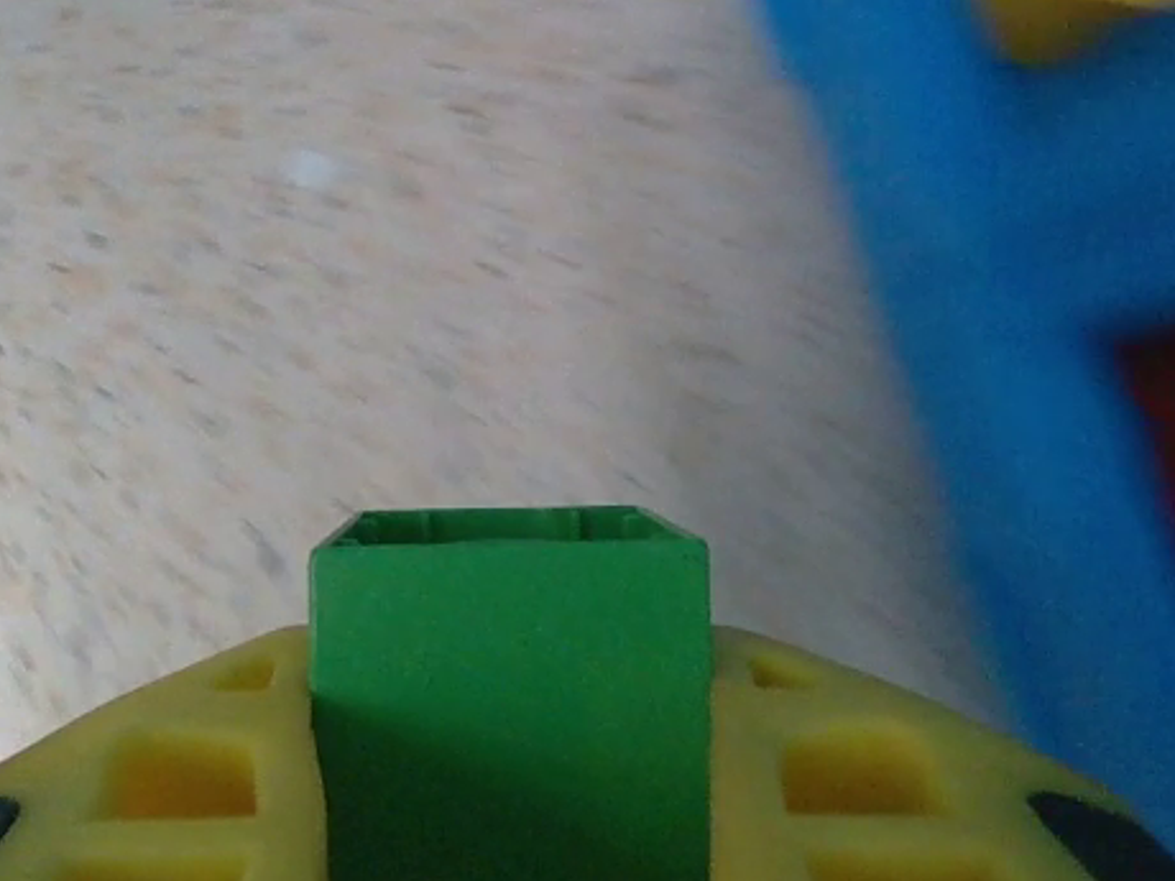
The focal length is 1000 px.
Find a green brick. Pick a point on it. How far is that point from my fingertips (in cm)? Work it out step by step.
Where the fingertips would meet: pixel (519, 685), depth ≈ 9.3 cm
Green brick: pixel (509, 675), depth ≈ 7.6 cm
Ahead = object depth − fingertip depth = 7.6 − 9.3 = -1.7 cm
Right of the fingertips ≈ -0.1 cm
Down from the fingertips ≈ -0.7 cm
Distance = √(ahead² + right² + down²) = √((-1.7)² + (-0.1)² + (-0.7)²) = 1.8 cm
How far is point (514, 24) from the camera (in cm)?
19.7
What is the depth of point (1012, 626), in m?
0.161
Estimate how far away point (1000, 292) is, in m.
0.138
